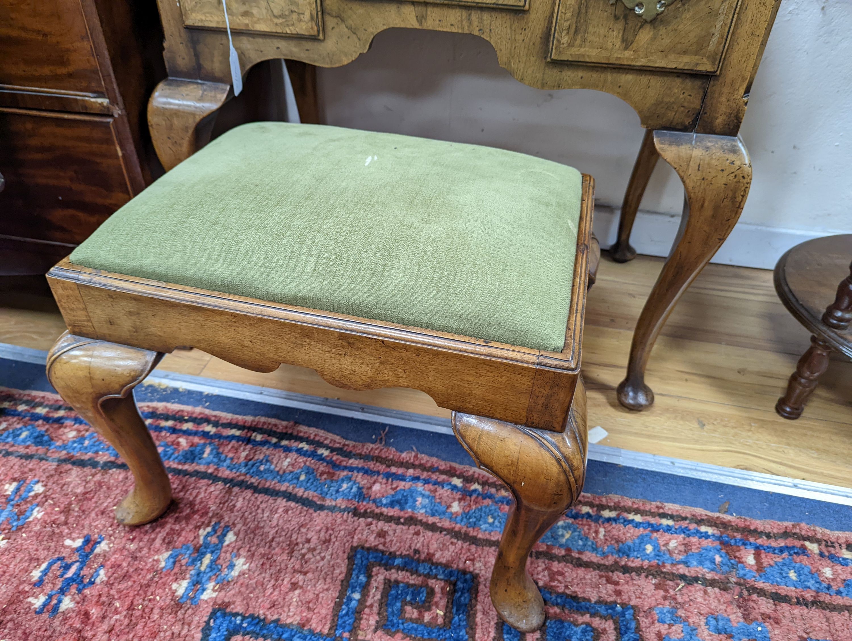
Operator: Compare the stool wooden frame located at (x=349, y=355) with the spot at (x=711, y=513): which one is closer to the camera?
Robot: The stool wooden frame located at (x=349, y=355), by the look of it.
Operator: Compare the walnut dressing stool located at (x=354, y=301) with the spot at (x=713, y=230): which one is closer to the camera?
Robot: The walnut dressing stool located at (x=354, y=301), by the look of it.
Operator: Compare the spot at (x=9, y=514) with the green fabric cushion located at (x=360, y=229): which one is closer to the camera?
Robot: The green fabric cushion located at (x=360, y=229), by the look of it.
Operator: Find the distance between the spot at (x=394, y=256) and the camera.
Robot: 65.8 centimetres.
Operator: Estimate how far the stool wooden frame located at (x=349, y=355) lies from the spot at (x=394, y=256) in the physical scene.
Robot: Close to 10.4 centimetres.
